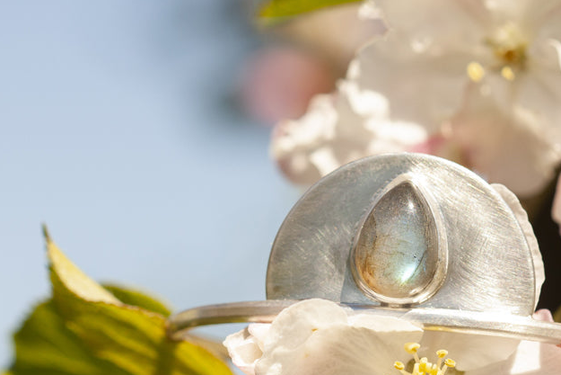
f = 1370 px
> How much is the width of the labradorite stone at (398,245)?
Approximately 0.010 m.
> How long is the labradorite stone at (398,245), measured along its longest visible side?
About 0.014 m, I think.
